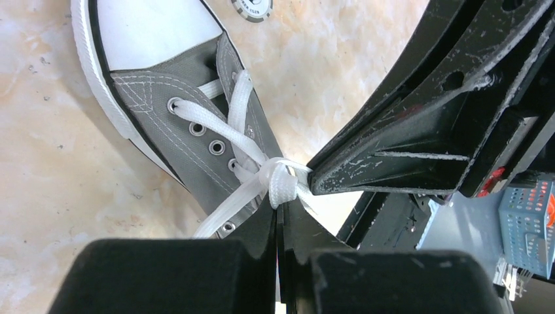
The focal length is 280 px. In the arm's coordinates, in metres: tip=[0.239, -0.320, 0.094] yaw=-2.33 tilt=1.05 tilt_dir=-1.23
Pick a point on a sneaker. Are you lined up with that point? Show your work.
Sneaker: pixel (168, 78)
Going straight down, the gripper lands at: (215, 184)
Offset right in the image ~ -0.049 m
Offset up in the image ~ 0.058 m
Image right, in the arm's axes = (cos(yaw), sin(yaw)) = (cos(-2.33), sin(-2.33)) = (-0.688, -0.725)
Image up, in the arm's axes = (-sin(yaw), cos(yaw)) = (0.725, -0.688)
Move = offset right * image right + offset up * image up = -0.049 * (-0.688, -0.725) + 0.058 * (0.725, -0.688) = (0.076, -0.004) m
Goal = tip + move = (0.239, -0.320) + (0.076, -0.004) = (0.315, -0.324) m
Length of the move = sqrt(0.076**2 + (-0.004)**2) = 0.076 m
Lined up (within 0.02 m)? 0.076 >= 0.02, so no
